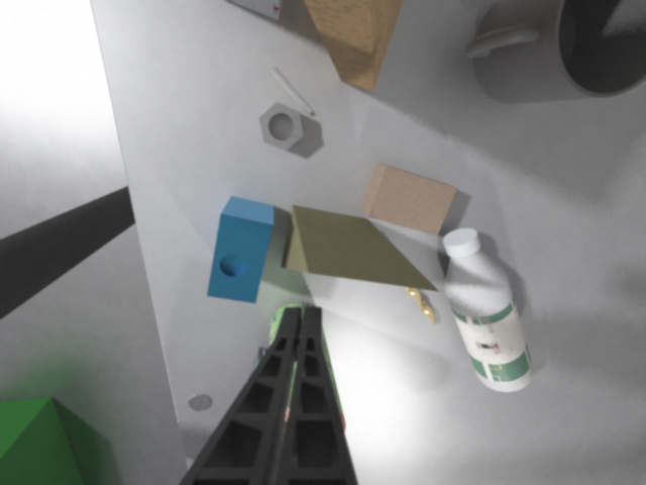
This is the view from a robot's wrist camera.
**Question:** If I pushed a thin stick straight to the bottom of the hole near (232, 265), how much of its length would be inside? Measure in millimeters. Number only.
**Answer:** 7

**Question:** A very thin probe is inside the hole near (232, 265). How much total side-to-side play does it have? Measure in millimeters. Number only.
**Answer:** 19

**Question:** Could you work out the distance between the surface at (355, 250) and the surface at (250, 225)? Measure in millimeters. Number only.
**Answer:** 79

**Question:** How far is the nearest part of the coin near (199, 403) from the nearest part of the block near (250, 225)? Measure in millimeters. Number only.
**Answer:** 157

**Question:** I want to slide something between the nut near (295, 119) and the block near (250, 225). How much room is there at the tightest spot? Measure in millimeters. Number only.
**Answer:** 51

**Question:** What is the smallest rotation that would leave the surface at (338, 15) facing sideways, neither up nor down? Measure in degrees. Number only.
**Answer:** 0

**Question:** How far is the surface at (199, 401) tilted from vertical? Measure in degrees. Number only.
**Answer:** 90

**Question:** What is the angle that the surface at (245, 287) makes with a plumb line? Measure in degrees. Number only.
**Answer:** 90

